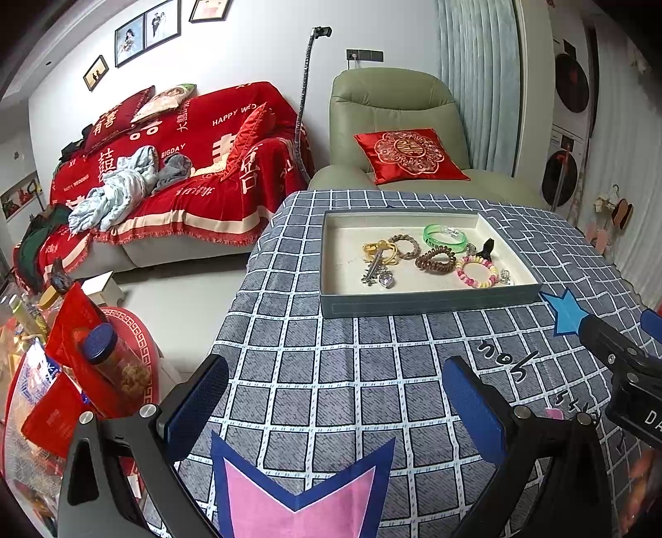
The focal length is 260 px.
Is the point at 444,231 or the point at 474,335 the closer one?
the point at 474,335

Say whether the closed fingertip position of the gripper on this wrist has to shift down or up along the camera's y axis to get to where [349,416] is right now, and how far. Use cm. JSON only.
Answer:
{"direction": "down", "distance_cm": 7.7}

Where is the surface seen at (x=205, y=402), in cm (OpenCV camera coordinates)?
(-4.9, 4.6, 8.2)

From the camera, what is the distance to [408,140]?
0.98 m

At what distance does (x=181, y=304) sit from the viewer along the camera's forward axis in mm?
1111

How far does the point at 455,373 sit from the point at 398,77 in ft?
5.00

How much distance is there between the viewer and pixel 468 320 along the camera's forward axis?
0.862 feet

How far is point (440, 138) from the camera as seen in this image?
112.0 centimetres

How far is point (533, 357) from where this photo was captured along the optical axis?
0.693 feet

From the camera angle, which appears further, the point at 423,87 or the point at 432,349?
the point at 423,87

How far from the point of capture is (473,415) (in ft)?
0.24

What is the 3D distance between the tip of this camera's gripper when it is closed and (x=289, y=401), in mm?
112

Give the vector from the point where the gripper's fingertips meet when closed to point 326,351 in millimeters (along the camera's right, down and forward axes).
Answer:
(-8, 33, 118)

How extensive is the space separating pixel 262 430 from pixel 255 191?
0.89 m

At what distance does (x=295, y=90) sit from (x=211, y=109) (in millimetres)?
567

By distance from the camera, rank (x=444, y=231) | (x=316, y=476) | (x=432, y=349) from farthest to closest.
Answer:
(x=444, y=231), (x=432, y=349), (x=316, y=476)

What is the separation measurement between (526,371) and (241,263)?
1.34 m

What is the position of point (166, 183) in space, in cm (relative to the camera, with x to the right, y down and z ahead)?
(-91.6, -54.2, 110.1)

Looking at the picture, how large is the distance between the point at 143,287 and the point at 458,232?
158.2 cm

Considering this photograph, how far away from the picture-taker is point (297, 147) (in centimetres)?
88.2

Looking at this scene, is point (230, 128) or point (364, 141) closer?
point (364, 141)

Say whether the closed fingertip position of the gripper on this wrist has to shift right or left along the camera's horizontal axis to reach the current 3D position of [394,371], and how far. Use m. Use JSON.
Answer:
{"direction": "right", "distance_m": 0.056}

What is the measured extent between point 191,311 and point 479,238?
1182mm

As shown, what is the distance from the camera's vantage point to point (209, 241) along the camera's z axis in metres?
1.05

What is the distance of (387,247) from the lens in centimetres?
36.9

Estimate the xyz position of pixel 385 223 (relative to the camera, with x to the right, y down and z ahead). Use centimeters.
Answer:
(8.8, -10.3, 42.6)

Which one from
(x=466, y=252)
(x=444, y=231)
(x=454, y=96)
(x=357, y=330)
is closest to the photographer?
(x=357, y=330)
